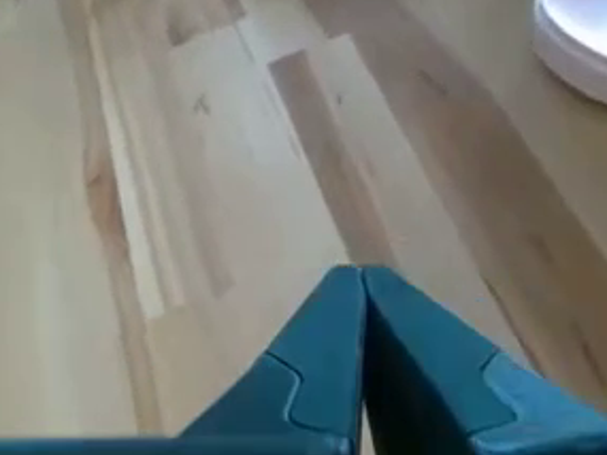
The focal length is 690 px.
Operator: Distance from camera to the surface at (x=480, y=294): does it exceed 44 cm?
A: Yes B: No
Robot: B
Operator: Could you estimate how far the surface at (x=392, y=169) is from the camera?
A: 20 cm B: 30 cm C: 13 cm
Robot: B
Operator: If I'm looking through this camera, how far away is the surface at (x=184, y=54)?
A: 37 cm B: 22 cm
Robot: A
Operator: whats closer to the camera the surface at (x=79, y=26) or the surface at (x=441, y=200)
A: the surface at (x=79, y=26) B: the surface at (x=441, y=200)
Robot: B
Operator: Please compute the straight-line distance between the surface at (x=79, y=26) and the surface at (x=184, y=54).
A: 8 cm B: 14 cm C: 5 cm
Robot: A
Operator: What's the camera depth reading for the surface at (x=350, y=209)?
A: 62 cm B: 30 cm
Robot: B
